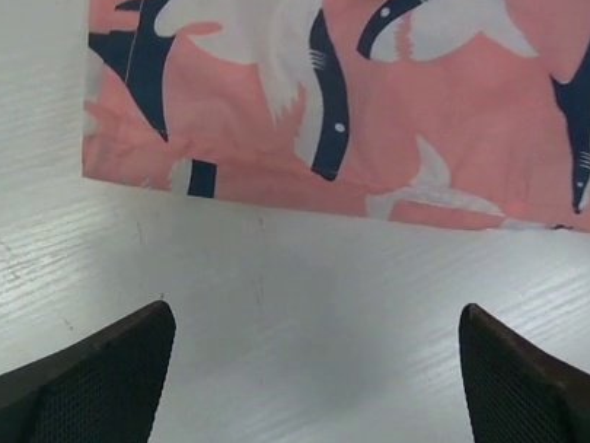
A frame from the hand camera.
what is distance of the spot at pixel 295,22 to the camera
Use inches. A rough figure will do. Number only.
11

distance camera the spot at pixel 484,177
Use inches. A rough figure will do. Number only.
12

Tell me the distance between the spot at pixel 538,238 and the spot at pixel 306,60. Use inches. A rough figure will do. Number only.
6

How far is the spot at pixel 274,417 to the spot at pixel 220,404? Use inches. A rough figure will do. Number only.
1

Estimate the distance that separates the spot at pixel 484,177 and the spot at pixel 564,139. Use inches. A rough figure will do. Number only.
2

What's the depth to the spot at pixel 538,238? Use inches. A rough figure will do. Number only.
12

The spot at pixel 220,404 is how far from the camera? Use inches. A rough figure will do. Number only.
10

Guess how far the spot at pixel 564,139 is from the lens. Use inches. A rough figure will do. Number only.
12

